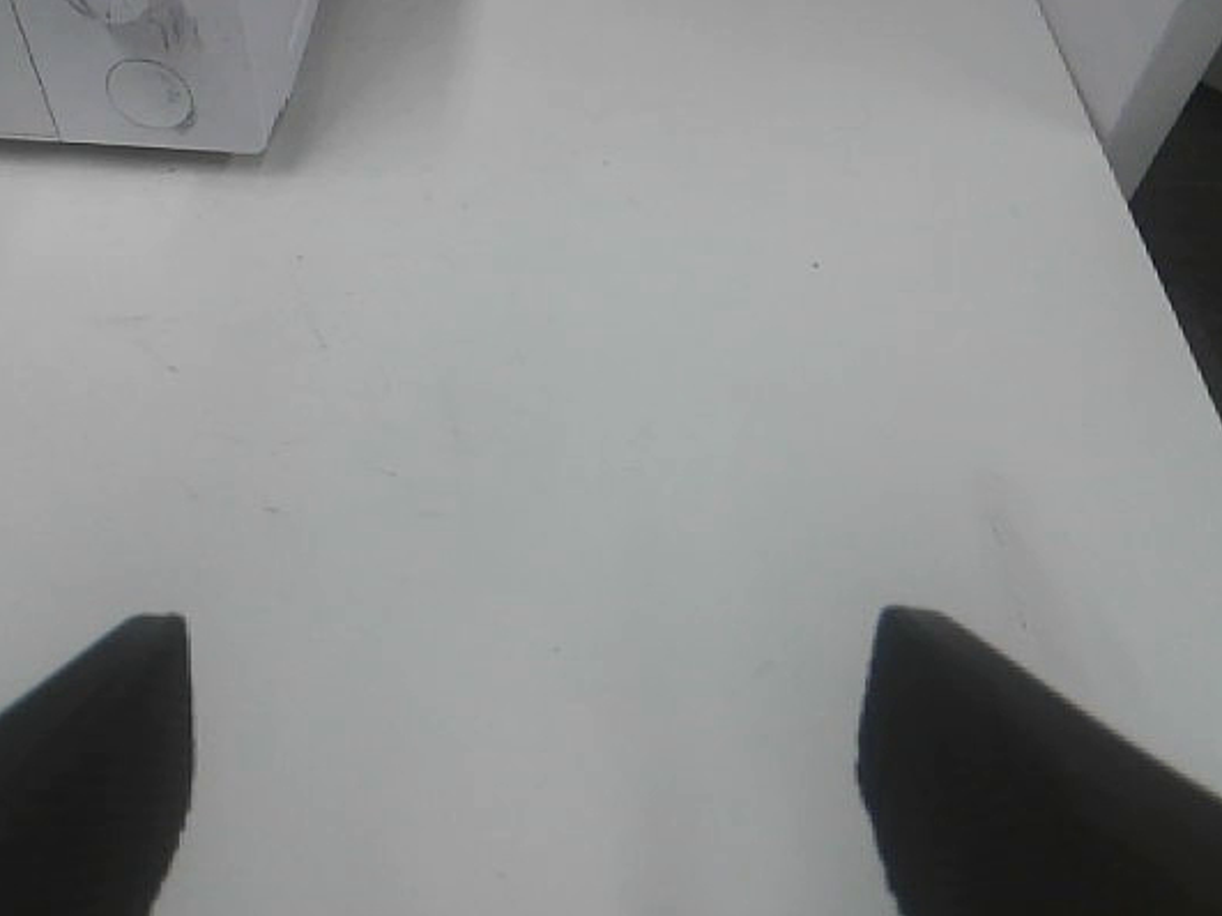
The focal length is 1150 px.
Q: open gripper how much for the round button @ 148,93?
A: 3.6 centimeters
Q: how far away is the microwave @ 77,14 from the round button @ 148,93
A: 4.1 centimeters
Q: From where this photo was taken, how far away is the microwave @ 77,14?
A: 46.8 centimeters
